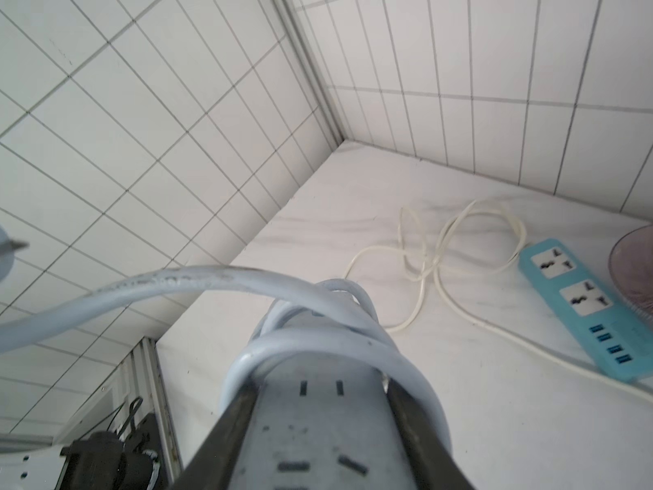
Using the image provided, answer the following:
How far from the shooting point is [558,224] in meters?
0.41

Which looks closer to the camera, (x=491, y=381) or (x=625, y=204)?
(x=491, y=381)

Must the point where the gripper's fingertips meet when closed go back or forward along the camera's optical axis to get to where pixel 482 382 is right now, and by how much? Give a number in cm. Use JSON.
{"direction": "forward", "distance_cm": 25.0}

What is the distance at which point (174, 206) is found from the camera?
0.60 metres

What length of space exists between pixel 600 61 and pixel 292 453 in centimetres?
43.4

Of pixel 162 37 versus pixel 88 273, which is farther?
pixel 88 273

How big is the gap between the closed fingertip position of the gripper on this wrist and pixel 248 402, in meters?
0.03

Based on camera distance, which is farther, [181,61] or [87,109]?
[181,61]

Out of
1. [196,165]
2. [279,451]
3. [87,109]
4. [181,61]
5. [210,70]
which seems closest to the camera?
[279,451]

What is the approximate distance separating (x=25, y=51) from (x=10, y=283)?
36.4cm

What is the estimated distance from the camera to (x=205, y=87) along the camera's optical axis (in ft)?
1.80

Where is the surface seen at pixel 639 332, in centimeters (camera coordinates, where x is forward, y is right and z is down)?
(28.6, 31.8, 8.2)

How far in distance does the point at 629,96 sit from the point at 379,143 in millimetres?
438

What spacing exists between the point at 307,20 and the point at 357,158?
287 millimetres

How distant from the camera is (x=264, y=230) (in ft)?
2.31

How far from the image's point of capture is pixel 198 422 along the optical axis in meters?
0.48

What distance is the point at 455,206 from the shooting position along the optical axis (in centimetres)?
49.8

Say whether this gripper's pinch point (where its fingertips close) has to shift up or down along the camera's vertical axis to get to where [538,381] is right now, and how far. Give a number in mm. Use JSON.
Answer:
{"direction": "down", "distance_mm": 97}

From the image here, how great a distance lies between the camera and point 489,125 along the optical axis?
434 millimetres

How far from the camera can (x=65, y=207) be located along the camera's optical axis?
1.596 feet

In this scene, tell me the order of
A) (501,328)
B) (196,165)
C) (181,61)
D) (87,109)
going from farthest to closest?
(196,165), (181,61), (87,109), (501,328)

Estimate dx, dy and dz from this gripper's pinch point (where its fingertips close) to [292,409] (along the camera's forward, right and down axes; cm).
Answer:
(-2.2, -0.7, -1.0)

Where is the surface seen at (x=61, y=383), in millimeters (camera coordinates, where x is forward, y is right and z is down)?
(597, -593, 289)

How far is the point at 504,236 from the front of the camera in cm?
43.0

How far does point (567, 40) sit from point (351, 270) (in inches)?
15.51

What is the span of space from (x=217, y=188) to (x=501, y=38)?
1.883 ft

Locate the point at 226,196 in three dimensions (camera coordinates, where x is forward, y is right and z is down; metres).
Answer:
(0.664, -0.246, -0.111)
